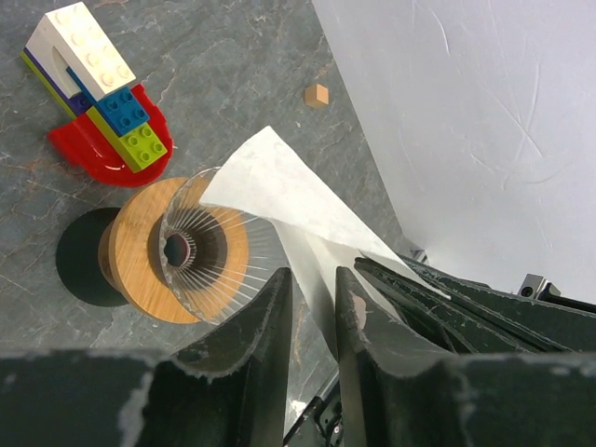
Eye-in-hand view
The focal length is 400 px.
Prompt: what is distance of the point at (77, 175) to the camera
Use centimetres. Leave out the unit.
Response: 36.9

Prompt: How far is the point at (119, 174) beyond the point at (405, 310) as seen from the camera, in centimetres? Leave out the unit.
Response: 21.7

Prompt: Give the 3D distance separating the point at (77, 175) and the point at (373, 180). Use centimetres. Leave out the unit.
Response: 47.5

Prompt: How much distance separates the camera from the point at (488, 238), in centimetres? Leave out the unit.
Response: 70.6

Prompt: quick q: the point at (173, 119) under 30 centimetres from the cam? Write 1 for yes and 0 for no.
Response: 0

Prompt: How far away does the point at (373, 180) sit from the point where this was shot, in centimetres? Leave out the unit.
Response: 70.7

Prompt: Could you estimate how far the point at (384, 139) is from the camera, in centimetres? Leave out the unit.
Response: 71.4

